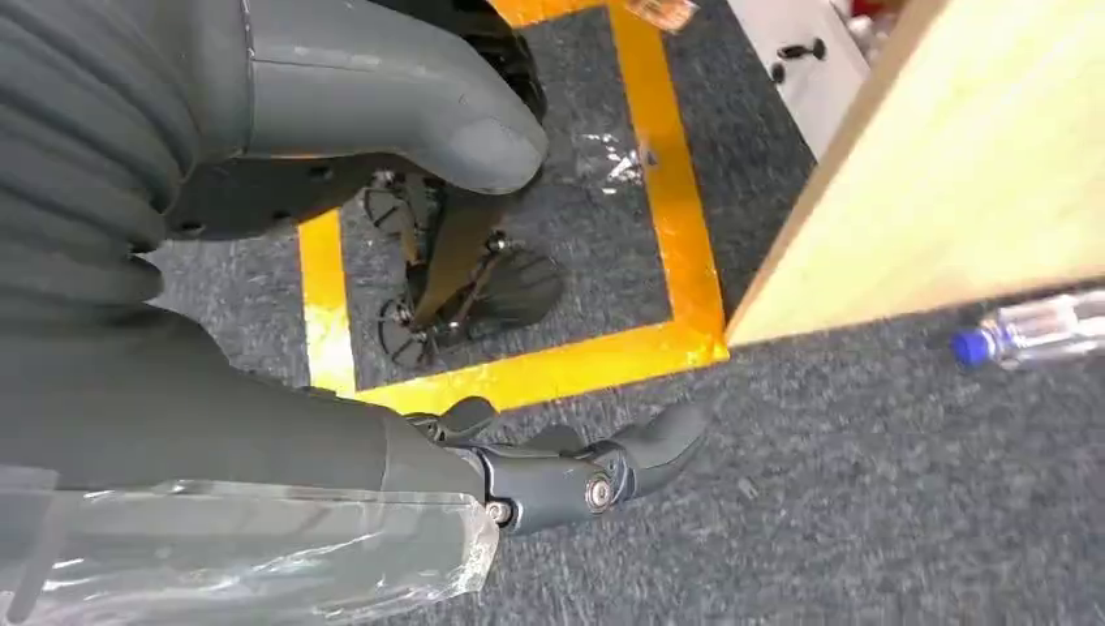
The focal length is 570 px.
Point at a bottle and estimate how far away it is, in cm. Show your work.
Position in the image: (1030, 333)
Edges: (1024, 303), (1035, 361)
Apparent size = √((1035 - 1024)² + (361 - 303)²) = 59 px
Real size ≈ 6.2 cm
Distance = focal length · real size / apparent size = 570 · 6.2 / 59 = 59.9 cm
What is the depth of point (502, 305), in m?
0.70
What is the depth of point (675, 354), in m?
0.68
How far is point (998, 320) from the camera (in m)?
0.59
